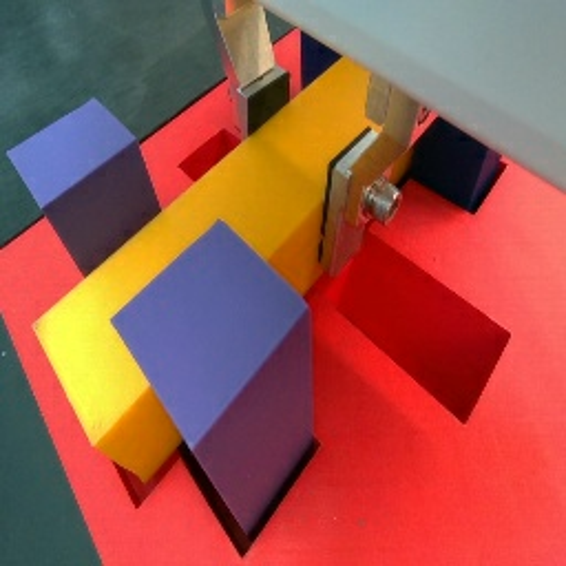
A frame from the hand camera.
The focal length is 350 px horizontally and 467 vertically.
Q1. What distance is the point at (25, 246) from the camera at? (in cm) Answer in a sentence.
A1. From the viewpoint of this photo, the point at (25, 246) is 17.3 centimetres away.

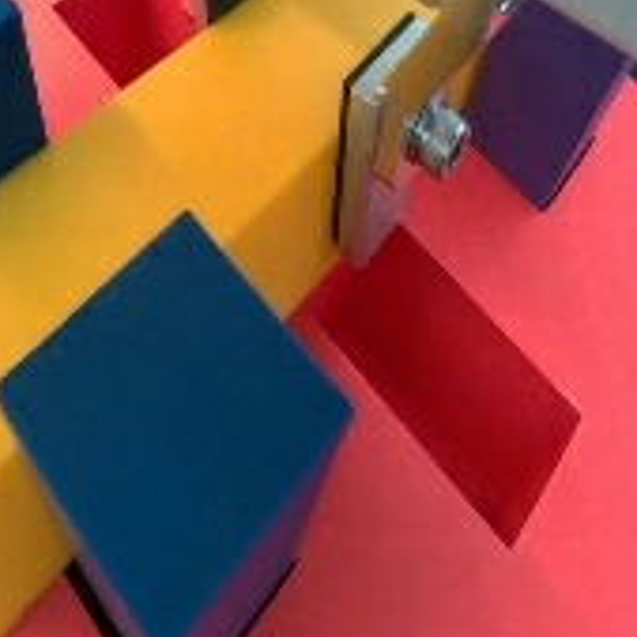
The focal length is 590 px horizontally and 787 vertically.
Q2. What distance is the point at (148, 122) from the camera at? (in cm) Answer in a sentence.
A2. From the viewpoint of this photo, the point at (148, 122) is 11.0 centimetres away.

